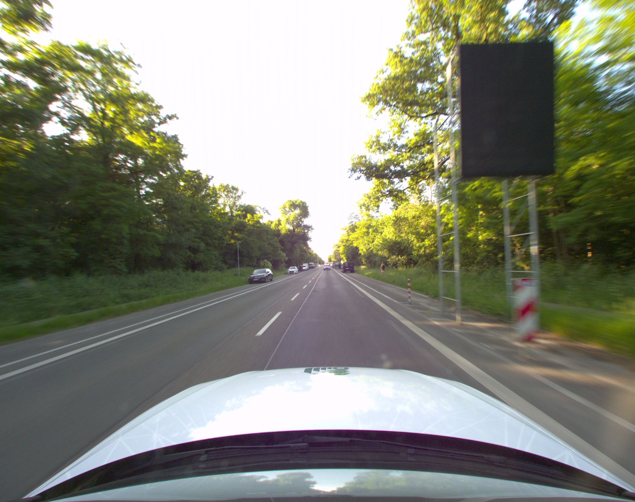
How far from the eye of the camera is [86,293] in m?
15.0

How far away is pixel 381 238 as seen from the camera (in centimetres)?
4114

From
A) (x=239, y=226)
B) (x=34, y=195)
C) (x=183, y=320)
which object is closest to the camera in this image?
(x=183, y=320)

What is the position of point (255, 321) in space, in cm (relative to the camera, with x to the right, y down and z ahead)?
(-169, 192, 750)

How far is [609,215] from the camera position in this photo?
9.78 m

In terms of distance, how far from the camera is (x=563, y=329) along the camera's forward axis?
17.9 feet

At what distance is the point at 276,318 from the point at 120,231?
690 inches

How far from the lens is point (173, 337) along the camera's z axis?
623 centimetres

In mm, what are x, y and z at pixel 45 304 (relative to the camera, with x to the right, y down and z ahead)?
(-11992, 2345, 12254)

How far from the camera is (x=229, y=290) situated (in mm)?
20309

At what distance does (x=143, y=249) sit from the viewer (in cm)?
2182

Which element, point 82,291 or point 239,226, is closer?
point 82,291

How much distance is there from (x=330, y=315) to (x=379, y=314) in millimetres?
1487

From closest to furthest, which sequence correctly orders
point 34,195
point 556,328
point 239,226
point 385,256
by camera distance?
point 556,328, point 34,195, point 385,256, point 239,226

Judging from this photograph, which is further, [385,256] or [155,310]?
[385,256]

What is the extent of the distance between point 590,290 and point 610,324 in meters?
6.33

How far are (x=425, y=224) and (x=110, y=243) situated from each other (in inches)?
1055

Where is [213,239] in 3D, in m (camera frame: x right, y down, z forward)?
(-14.39, -1.55, 38.49)

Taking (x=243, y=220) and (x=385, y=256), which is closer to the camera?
(x=385, y=256)

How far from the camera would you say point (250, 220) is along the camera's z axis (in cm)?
5205

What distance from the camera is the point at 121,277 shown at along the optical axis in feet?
65.8

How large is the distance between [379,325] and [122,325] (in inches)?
309

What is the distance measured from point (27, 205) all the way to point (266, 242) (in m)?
42.2
